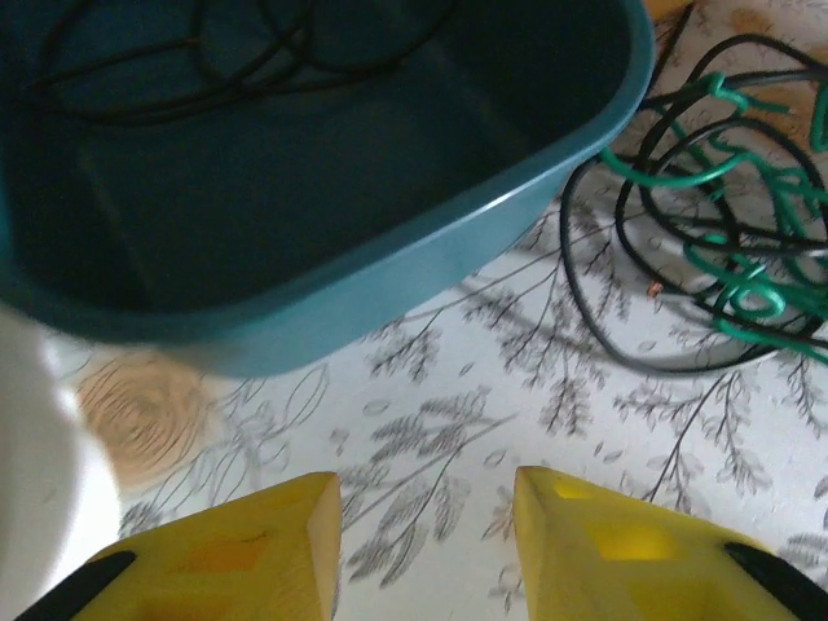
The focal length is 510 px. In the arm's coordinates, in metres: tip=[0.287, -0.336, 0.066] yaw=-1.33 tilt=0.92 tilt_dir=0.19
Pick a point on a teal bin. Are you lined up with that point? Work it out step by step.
Teal bin: at (388, 259)
Spot straight below the gripper: (418, 516)
Offset right in the image ≈ -0.008 m
Offset up in the image ≈ 0.039 m
Image right, in the arm's axes = (cos(yaw), sin(yaw)) = (cos(-1.33), sin(-1.33)) = (0.238, -0.971)
Image up, in the arm's axes = (-sin(yaw), cos(yaw)) = (0.971, 0.238)
Move = offset right · image right + offset up · image up = -0.008 · (0.238, -0.971) + 0.039 · (0.971, 0.238) = (0.036, 0.017) m
New position = tip + move = (0.287, -0.336) + (0.036, 0.017) = (0.323, -0.319) m
Distance to move = √(0.036² + 0.017²) = 0.040 m
Lined up (within 0.02 m)? 0.040 ≥ 0.02, so no
